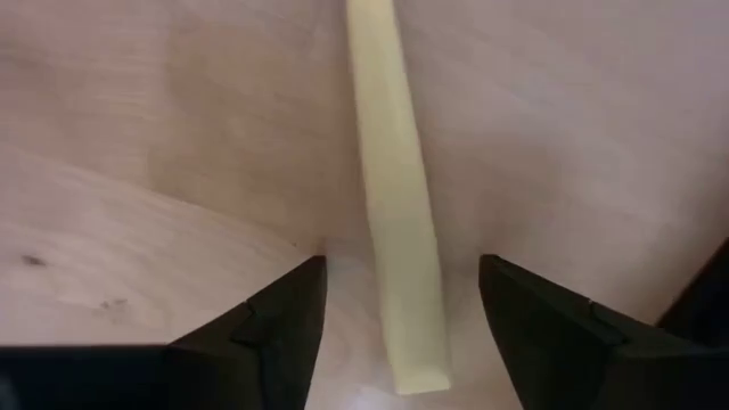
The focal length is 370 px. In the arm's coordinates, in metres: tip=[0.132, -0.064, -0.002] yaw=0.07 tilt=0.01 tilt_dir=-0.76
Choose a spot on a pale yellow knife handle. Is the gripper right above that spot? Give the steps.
Pale yellow knife handle: at (400, 218)
Where the gripper would land: (401, 269)
Offset right in the picture ≈ -0.001 m
Offset up in the picture ≈ 0.016 m
Picture right, in the arm's axes = (cos(yaw), sin(yaw)) = (cos(0.07), sin(0.07)) = (0.998, 0.070)
Picture up, in the arm's axes = (-sin(yaw), cos(yaw)) = (-0.070, 0.998)
Move = offset right × picture right + offset up × picture up = -0.001 × (0.998, 0.070) + 0.016 × (-0.070, 0.998) = (-0.002, 0.016) m
Target = tip + move = (0.132, -0.064) + (-0.002, 0.016) = (0.130, -0.048) m
Length of the move = √((-0.002)² + 0.016²) = 0.016 m
Lined up (within 0.02 m)? 0.016 < 0.02, so yes
